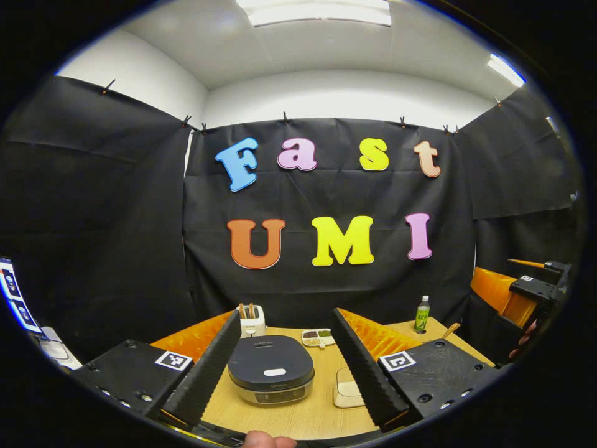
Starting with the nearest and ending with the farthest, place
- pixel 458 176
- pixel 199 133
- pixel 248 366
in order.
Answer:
pixel 248 366
pixel 458 176
pixel 199 133

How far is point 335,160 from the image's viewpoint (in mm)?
1062

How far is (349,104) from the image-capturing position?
1508mm

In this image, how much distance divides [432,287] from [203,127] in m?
1.842

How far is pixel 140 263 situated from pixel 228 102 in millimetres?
1944

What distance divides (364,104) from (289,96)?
0.744 m

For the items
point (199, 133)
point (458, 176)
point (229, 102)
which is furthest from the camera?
point (229, 102)

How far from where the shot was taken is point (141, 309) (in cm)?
66.6

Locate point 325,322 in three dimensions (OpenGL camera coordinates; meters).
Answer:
(0.152, -0.612, -0.966)

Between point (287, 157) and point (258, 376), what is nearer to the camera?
point (258, 376)

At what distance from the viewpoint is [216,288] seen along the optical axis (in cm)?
101.0

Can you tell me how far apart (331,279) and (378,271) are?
0.260 metres

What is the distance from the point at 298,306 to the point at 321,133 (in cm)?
113.4

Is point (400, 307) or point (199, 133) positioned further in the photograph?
point (199, 133)

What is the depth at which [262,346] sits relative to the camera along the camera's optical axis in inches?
16.90

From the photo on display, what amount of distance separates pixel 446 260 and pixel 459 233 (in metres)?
0.192

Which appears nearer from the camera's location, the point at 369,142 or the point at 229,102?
the point at 369,142

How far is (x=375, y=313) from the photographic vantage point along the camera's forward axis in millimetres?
957

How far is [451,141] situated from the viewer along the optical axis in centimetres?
89.0

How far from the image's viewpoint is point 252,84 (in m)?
1.658

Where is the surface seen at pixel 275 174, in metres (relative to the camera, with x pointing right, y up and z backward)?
(-0.129, 0.313, -1.070)

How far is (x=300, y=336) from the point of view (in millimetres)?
774

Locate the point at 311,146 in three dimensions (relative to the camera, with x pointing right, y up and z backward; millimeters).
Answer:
(75, 508, -1069)
